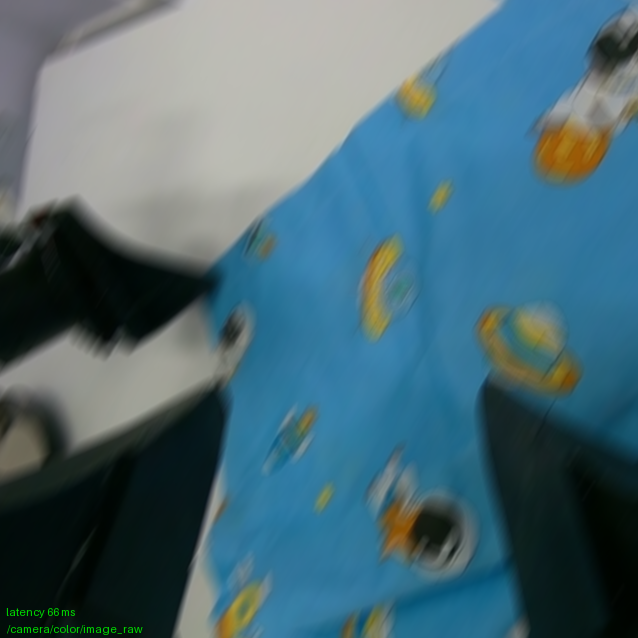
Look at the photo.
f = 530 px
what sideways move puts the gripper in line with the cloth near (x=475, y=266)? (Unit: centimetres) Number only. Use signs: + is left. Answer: -6.2
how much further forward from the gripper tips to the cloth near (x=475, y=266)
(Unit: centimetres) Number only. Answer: 12.4
